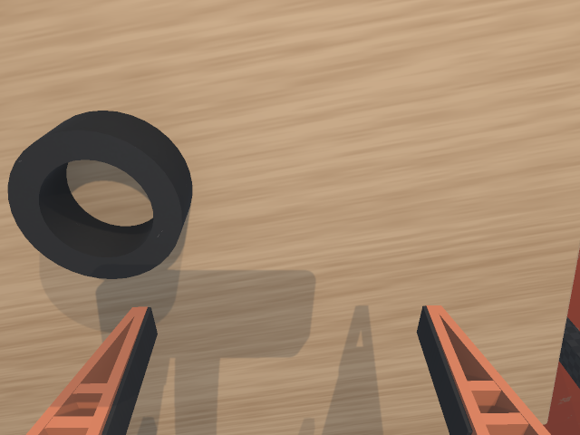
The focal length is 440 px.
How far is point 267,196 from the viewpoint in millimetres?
147

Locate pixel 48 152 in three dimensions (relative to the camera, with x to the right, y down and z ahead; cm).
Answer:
(-6.5, -1.7, 11.7)

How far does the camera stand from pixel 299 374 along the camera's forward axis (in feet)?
0.620

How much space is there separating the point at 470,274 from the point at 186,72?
124 mm

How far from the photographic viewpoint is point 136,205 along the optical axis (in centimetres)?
14.7

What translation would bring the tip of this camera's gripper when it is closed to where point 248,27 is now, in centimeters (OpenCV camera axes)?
(-1.1, -7.8, 1.1)

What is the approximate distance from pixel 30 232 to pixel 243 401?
117 millimetres

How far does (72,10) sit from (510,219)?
152mm

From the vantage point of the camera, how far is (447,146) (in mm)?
140

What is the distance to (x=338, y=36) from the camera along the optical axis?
0.123 m

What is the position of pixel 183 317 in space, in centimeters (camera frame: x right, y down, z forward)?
(-4.2, 3.9, 17.1)

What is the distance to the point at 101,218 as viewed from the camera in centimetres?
14.9

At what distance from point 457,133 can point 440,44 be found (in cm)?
2.8

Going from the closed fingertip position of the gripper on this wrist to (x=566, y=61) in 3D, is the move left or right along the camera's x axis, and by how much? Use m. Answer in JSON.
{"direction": "right", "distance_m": 0.082}

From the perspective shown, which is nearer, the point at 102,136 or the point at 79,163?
the point at 102,136

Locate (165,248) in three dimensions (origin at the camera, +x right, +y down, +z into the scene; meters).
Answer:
(-0.038, 0.010, 0.133)

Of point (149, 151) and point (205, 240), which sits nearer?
point (149, 151)

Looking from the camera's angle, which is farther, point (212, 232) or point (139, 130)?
point (212, 232)

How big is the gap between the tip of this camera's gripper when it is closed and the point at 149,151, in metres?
0.059

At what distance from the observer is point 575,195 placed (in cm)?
15.0

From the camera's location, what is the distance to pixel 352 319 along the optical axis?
0.175 metres

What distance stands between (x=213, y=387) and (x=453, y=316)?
4.19 inches

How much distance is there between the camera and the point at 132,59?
0.124 metres

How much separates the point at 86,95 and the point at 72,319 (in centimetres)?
9.0
